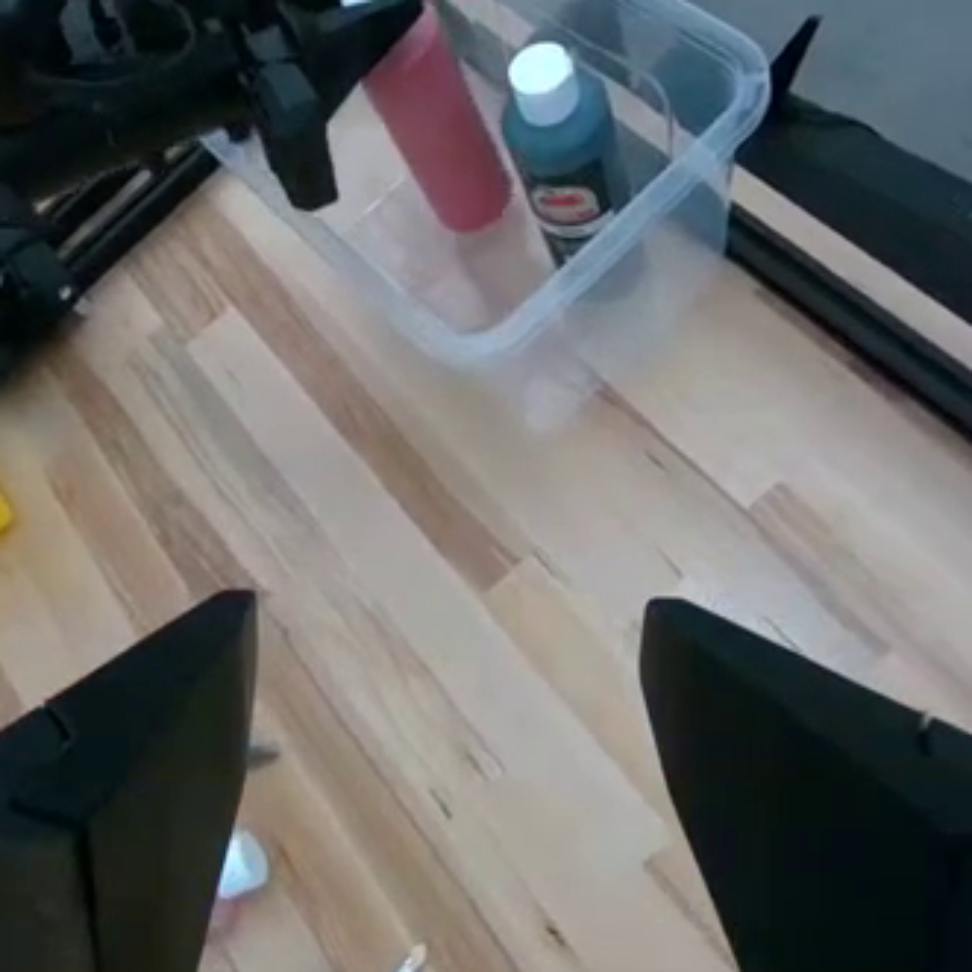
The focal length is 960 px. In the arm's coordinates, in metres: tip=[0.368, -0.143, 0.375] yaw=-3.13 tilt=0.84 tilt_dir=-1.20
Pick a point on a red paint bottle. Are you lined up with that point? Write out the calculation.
Red paint bottle: at (441, 118)
Spot straight below the gripper: (693, 822)
Offset right in the picture ≈ -0.070 m
Offset up in the picture ≈ 0.331 m
Picture right, in the arm's axes = (cos(yaw), sin(yaw)) = (cos(-3.13), sin(-3.13)) = (-1.000, -0.012)
Picture up, in the arm's axes = (-sin(yaw), cos(yaw)) = (0.012, -1.000)
Move = offset right * picture right + offset up * picture up = -0.070 * (-1.000, -0.012) + 0.331 * (0.012, -1.000) = (0.074, -0.330) m
New position = tip + move = (0.368, -0.143) + (0.074, -0.330) = (0.442, -0.473) m
Distance to move = sqrt(0.074^2 + (-0.330)^2) = 0.338 m
Lined up (within 0.02 m)? 0.338 >= 0.02, so no
